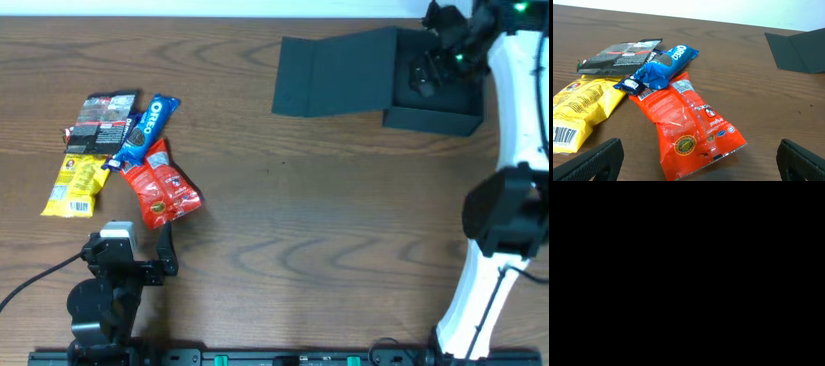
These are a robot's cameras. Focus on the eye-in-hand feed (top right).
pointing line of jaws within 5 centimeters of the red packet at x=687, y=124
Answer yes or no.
No
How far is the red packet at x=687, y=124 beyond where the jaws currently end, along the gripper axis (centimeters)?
About 10.7 centimeters
